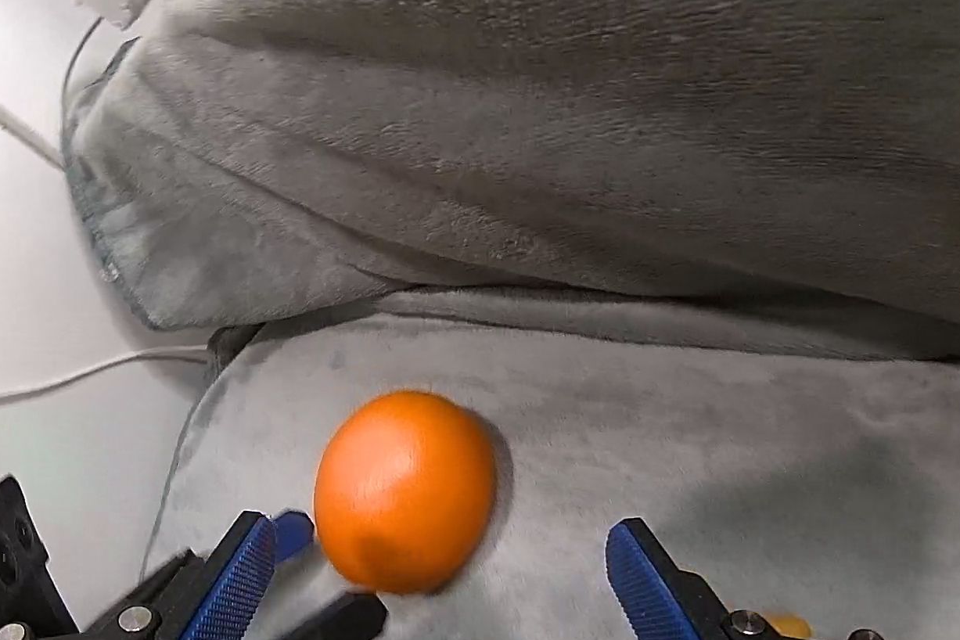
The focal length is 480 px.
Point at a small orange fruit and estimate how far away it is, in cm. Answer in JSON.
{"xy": [404, 479], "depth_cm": 14.8}
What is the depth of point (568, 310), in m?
0.19
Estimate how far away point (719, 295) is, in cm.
15.0
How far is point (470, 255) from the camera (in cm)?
17.6
